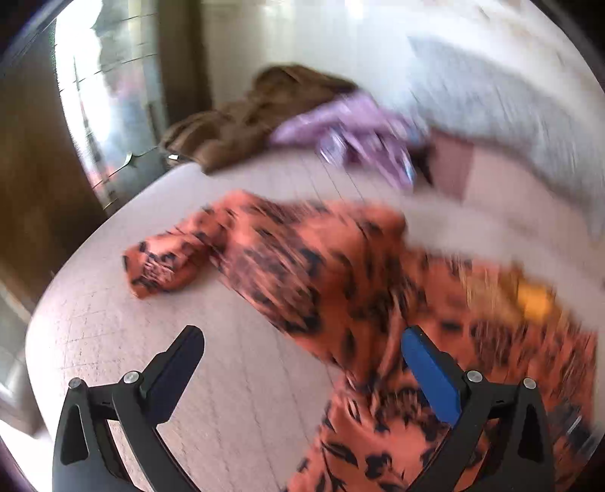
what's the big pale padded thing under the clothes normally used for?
it looks like a bed, which is normally used for sleeping or resting on.
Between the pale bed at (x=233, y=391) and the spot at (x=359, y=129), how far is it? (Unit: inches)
16.7 in
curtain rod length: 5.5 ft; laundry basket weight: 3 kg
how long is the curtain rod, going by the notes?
5.5 ft
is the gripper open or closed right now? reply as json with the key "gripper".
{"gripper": "open"}
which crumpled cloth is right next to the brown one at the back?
the shiny purple one
